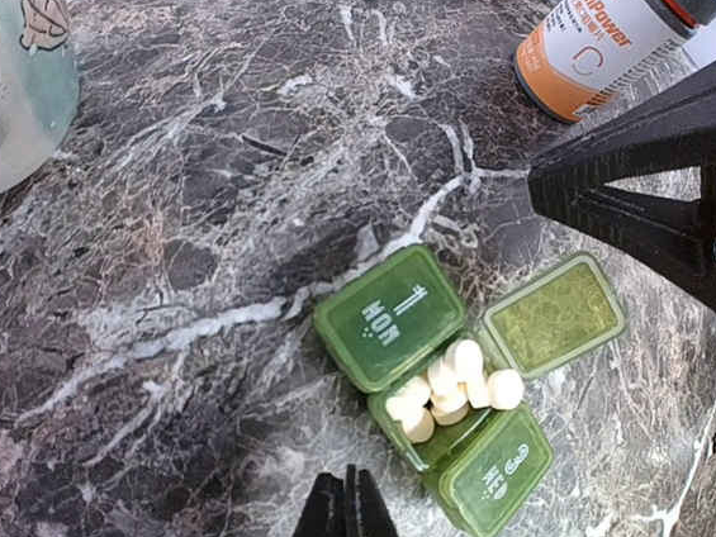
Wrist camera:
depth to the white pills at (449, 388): 4.8 inches
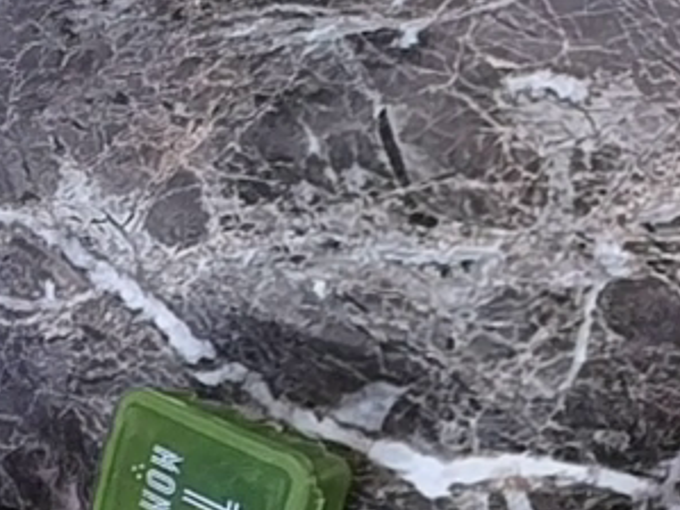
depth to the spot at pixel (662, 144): 5.1 inches
